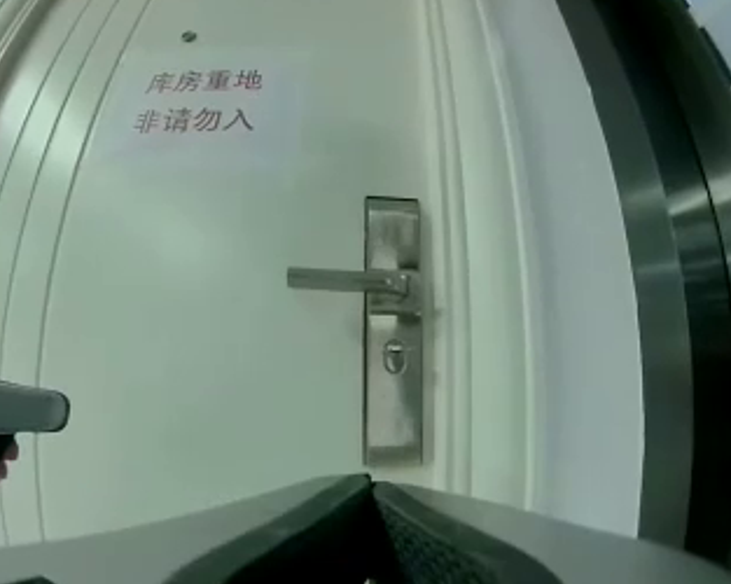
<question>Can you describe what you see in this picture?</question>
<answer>A pale door with a metal lever handle and a paper sign in red Chinese characters is seen up close, with part of a gripper along the bottom edge and a rounded grey object at the left.</answer>
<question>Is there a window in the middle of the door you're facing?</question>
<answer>No, there isn't.</answer>
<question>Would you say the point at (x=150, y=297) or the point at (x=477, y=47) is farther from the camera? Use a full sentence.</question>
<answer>Out of the point at (x=150, y=297) and the point at (x=477, y=47), the one further from the camera is the point at (x=477, y=47).</answer>
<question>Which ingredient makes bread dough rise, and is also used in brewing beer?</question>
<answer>Yeast</answer>
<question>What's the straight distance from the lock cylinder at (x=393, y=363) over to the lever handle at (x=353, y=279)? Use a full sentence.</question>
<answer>The straight-line distance between the lock cylinder at (x=393, y=363) and the lever handle at (x=353, y=279) is 4.6 inches.</answer>
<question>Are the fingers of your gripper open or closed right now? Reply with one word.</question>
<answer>Closed</answer>
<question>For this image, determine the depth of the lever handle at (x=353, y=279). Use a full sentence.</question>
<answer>The z-distance from the camera to the lever handle at (x=353, y=279) is 14.4 inches.</answer>
